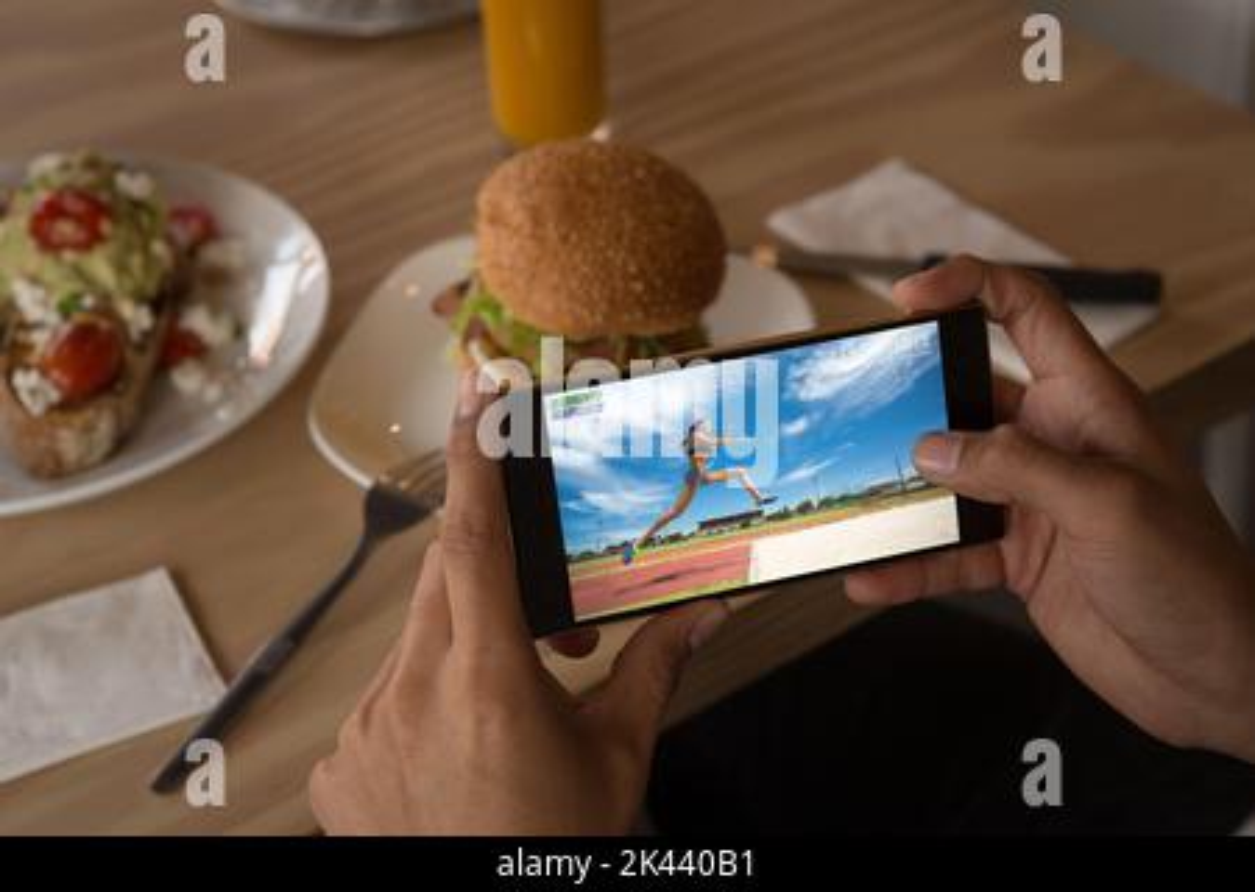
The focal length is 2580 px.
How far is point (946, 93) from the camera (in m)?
1.238
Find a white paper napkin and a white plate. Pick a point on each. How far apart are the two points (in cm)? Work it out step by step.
White paper napkin: at (932, 229), depth: about 114.6 cm
White plate: at (416, 360), depth: about 108.8 cm
Gap across the image: about 23.2 cm
Depth gap = 114.6 - 108.8 = 5.8 cm
Total distance = sqrt(gap across the image^2 + depth gap^2) = sqrt(23.2^2 + 5.8^2) = 23.9 cm
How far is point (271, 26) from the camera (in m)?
1.300
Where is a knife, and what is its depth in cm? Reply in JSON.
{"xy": [902, 266], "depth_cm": 111.4}
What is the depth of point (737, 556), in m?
0.917
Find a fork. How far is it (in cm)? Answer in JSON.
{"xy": [274, 653], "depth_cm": 96.3}
